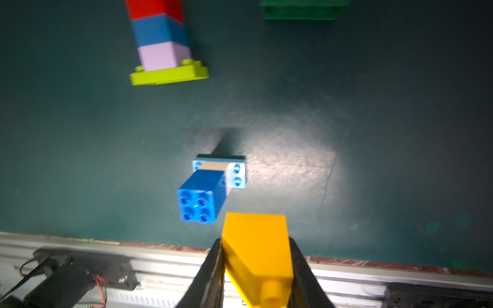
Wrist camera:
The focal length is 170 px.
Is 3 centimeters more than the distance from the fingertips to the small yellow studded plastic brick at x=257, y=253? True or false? true
